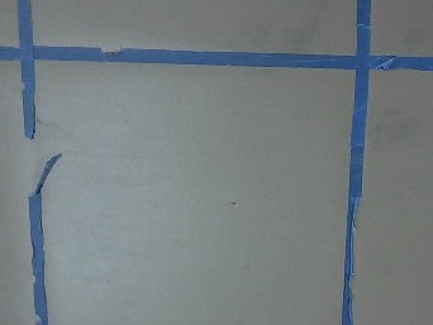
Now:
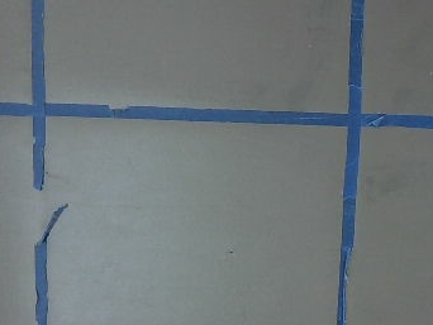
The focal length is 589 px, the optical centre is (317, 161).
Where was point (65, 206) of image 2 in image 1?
[58, 156]
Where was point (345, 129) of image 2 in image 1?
[352, 72]
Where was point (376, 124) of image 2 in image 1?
[386, 67]
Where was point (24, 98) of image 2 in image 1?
[11, 40]
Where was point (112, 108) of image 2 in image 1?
[104, 51]
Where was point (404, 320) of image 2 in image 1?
[414, 272]
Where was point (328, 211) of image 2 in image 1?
[335, 160]
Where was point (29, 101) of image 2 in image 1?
[16, 44]
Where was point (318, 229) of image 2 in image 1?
[324, 179]
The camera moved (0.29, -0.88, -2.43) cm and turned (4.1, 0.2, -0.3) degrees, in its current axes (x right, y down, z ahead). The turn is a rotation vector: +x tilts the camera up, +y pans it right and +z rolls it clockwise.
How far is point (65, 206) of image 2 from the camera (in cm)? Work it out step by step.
Same point in image 1: (58, 156)
Lens distortion: small
With the camera's turn undone = (58, 156) rotated by (-4.1, -0.2, 0.3) degrees = (55, 197)
Parallax in x = 55 − 65 = -10 px
Pixels from centre = 55 − 317 = -262 px
Depth = (focal length × move right − pixels from centre × move ahead) / parallax = (589 × 0.29 − (-262) × (-2.43)) / (-10) = (170.81 − 636.66) / (-10) = -465.85 / (-10) = 46.6 cm
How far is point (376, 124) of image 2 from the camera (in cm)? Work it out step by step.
Same point in image 1: (386, 67)
Lens distortion: small
With the camera's turn undone = (386, 67) rotated by (-4.1, -0.2, 0.3) degrees = (384, 110)
Parallax in y = 110 − 124 = -14 px
Pixels from centre = 110 − 161 = -51 px
Depth = (focal length × move down − pixels from centre × move ahead) / parallax = (589 × (-0.88) − (-51) × (-2.43)) / (-14) = (-518.32 − 123.93) / (-14) = -642.25 / (-14) = 45.9 cm
